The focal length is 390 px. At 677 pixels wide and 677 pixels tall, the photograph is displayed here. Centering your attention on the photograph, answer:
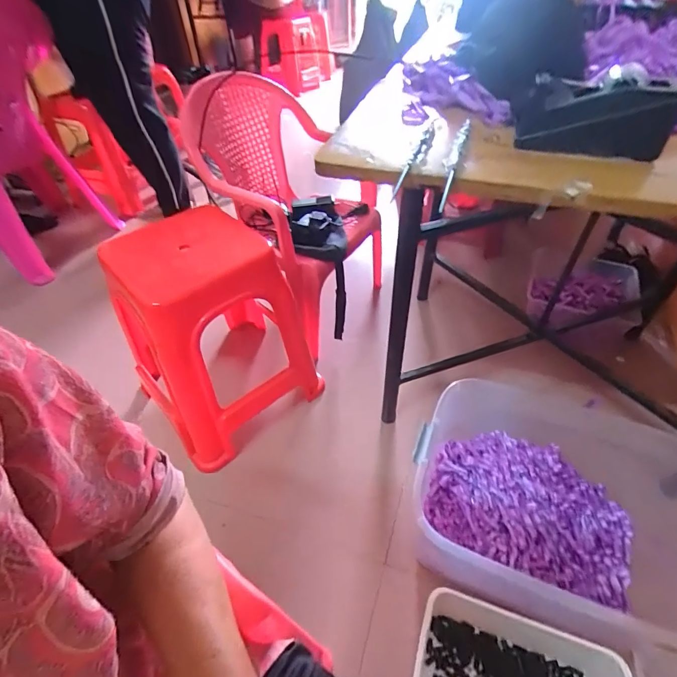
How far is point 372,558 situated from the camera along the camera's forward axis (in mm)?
851

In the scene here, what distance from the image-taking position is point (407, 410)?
111.7 cm

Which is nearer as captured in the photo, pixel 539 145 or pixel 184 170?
pixel 539 145

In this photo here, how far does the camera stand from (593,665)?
66.1 cm

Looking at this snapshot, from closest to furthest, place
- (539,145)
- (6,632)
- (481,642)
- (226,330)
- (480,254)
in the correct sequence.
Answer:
(6,632) < (539,145) < (481,642) < (226,330) < (480,254)

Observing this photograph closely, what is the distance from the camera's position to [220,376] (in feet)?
4.017

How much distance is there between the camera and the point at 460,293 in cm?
133.3

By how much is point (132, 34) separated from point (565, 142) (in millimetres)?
1334

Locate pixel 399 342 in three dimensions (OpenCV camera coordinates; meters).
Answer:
(0.137, 0.010, 0.892)

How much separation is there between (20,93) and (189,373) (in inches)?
49.79

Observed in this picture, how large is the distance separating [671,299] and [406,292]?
82.9 cm

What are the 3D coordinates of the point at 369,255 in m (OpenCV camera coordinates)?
(0.099, -0.261, 1.237)

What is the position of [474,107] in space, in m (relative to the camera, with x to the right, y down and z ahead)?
(0.208, -0.353, 0.601)

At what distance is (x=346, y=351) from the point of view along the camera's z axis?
1.161 metres

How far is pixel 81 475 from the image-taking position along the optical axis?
24.3 cm

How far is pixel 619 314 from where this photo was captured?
1.059 m

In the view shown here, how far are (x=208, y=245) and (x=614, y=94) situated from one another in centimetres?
68.9

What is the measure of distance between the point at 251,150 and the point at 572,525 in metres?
1.197

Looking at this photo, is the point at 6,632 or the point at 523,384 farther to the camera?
the point at 523,384

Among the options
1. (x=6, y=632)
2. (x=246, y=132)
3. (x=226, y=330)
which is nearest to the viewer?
(x=6, y=632)

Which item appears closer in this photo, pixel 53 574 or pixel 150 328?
pixel 53 574

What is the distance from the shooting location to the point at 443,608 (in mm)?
741

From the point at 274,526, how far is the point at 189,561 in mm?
662
